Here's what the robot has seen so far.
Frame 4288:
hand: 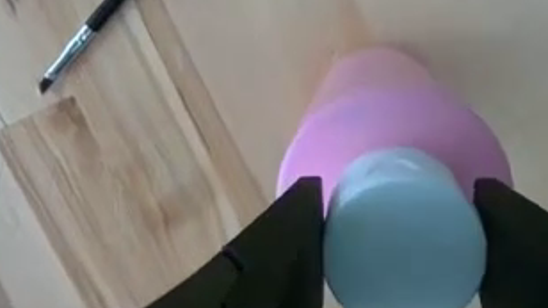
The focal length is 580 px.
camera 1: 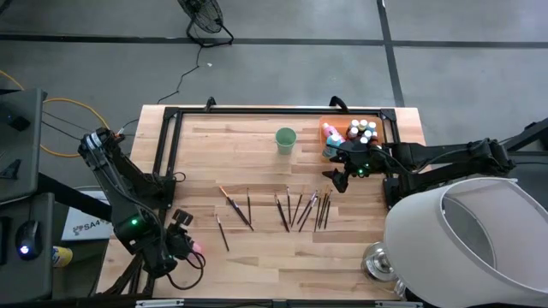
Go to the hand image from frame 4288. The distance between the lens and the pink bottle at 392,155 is 0.102 m.
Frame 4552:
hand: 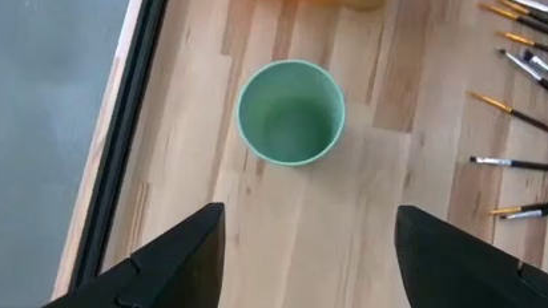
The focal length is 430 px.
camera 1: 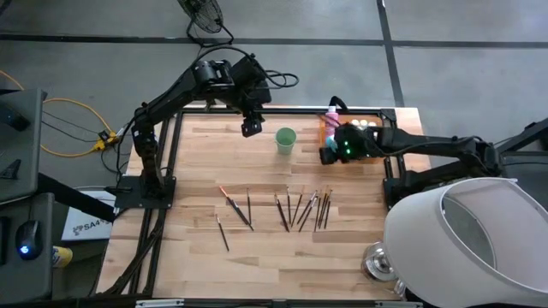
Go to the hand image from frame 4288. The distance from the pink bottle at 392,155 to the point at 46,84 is 0.209 m.
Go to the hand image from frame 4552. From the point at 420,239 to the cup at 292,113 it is 0.330 m.
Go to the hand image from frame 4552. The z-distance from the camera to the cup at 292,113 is 0.415 m.
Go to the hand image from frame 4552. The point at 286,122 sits 0.422 m from the camera.
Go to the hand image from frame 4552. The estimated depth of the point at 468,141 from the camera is 0.411 m.
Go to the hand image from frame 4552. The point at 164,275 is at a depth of 0.069 m.
